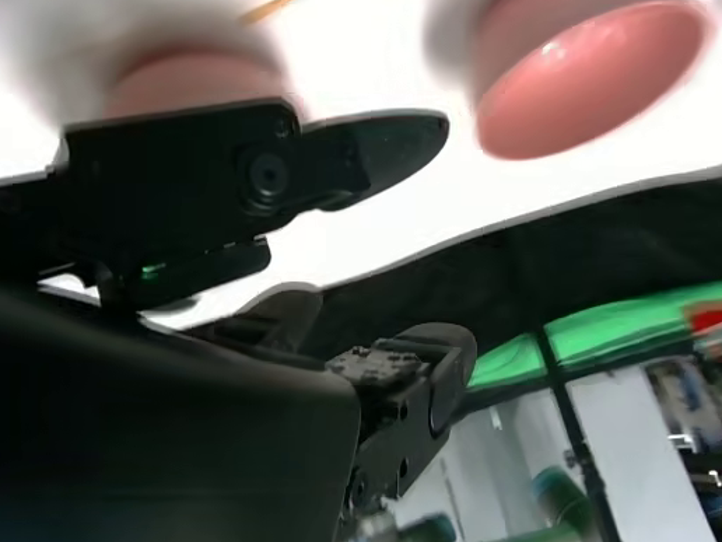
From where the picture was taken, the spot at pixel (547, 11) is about 25.4 cm away.
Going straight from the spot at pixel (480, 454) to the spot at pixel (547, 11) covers 173.8 cm.
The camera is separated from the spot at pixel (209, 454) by 6.6 cm.
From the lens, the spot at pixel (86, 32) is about 23.1 cm away.
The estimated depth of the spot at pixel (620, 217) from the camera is 82.6 cm.
